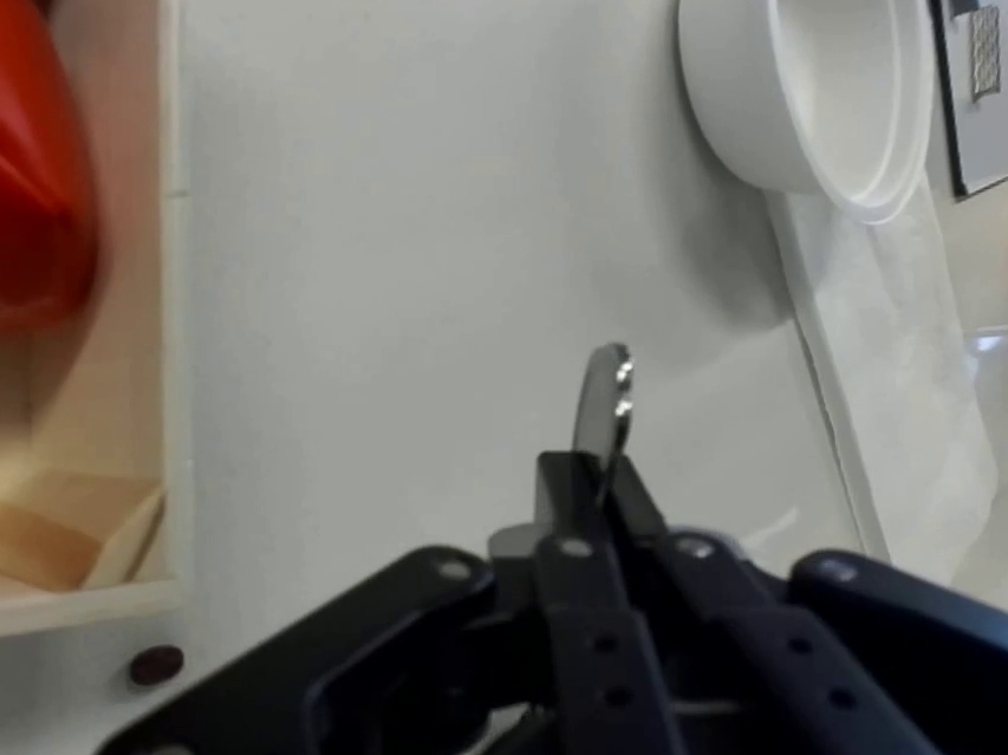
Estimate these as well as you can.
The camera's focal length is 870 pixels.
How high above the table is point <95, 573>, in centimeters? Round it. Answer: 6
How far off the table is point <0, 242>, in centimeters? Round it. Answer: 5
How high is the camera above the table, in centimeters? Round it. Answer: 18
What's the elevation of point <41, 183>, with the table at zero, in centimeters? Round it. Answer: 6
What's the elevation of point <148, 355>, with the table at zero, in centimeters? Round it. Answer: 6
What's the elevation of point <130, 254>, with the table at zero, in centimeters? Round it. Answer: 5
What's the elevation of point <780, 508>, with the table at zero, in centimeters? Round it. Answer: 0
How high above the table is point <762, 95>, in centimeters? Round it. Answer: 4
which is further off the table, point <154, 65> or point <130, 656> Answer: point <154, 65>
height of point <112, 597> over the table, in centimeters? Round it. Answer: 6
